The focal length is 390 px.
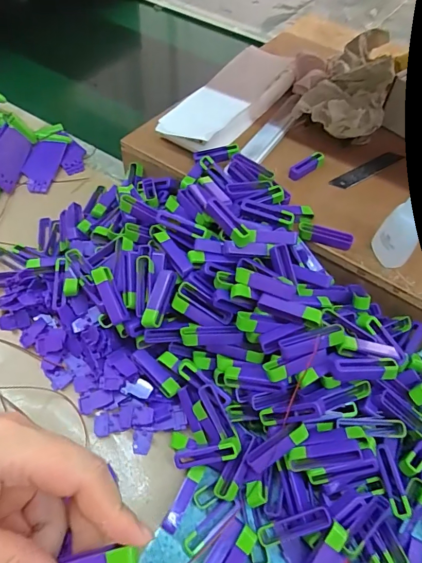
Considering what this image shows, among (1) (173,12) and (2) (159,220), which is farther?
(1) (173,12)

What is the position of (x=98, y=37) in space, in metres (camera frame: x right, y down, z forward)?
(-0.217, -0.469, 0.759)

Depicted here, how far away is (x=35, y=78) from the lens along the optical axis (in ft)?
2.29

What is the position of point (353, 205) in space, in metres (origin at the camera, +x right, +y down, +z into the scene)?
(0.135, -0.072, 0.373)

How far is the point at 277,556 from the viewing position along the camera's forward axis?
0.26 meters

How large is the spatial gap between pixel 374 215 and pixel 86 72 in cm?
73.7

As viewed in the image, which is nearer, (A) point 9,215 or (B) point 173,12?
(A) point 9,215

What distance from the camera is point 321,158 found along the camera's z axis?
1.314ft

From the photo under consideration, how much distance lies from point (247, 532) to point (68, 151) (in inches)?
17.01

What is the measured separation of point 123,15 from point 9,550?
859 millimetres

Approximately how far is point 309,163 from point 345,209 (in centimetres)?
6.4

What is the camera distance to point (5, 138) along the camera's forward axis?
446mm

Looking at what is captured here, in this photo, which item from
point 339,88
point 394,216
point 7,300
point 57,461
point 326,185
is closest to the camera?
point 57,461

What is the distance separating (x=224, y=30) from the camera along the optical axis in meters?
0.73

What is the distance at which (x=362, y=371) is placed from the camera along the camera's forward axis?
269 mm

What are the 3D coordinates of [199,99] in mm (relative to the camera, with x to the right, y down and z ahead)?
(-12, -195, 424)

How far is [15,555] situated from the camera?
0.17 m

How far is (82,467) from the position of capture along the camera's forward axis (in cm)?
17.2

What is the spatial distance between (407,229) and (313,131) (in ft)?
0.59

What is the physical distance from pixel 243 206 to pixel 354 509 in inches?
9.13

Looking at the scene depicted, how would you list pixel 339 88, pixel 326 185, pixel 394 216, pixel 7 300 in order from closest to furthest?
pixel 394 216
pixel 7 300
pixel 326 185
pixel 339 88

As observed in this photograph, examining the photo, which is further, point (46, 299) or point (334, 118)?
point (334, 118)

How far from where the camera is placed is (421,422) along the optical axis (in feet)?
0.92
